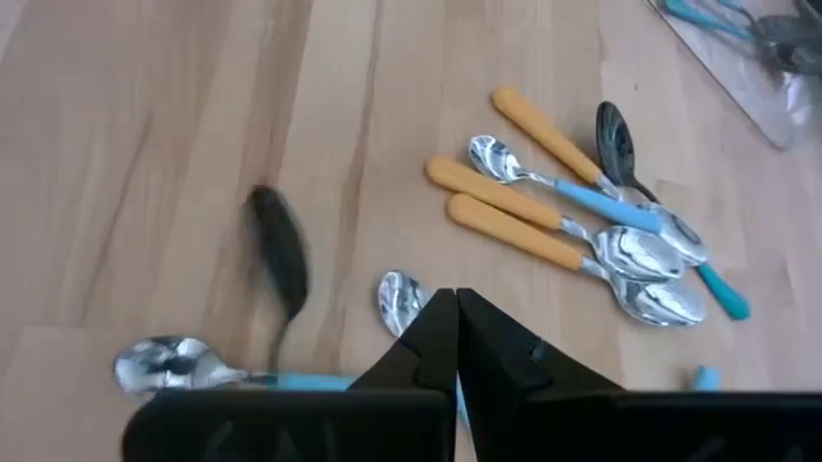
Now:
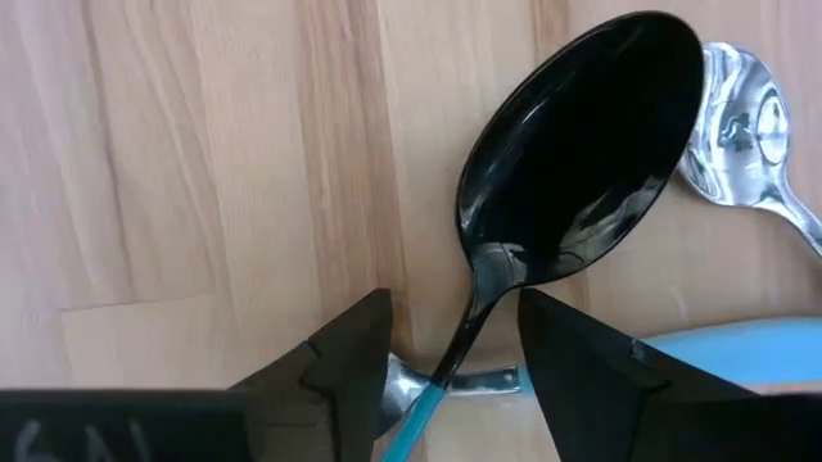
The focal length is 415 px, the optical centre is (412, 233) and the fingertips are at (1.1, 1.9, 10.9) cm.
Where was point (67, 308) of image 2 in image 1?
[35, 323]
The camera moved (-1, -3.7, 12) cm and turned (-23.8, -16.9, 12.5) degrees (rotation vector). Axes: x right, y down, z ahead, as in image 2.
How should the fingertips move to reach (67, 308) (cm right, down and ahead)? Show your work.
In image 1: (35, 323)
Lens distortion: small
Without the rotation = (35, 323) rotated by (23.8, 16.9, -12.5) degrees = (227, 200)
Shift in x = 227 − 67 = 160 px
Pixels from centre = 227 − 412 = -185 px
Depth = (focal length × move right − pixels from centre × move ahead) ÷ shift = (415 × (-1) − (-185) × 12) ÷ 160 = (-415 − (-2220)) ÷ 160 = 1805 ÷ 160 = 11.3 cm
Right of the camera ≈ -9.6 cm
Down from the camera ≈ 2.1 cm
Offset = (right, down, depth) − fingertips = (-9.6, 2.1, 11.3) − (1.1, 1.9, 10.9) = (-10.7, 0.2, 0.4) cm
Between the fingers? no
